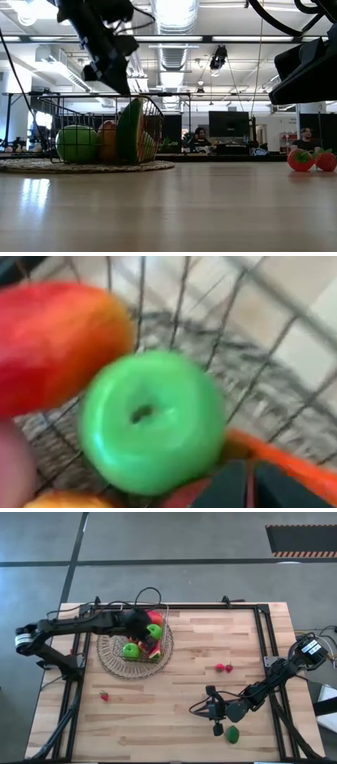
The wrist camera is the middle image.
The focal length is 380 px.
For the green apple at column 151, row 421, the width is 7 cm.
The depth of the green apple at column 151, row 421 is 18 cm.
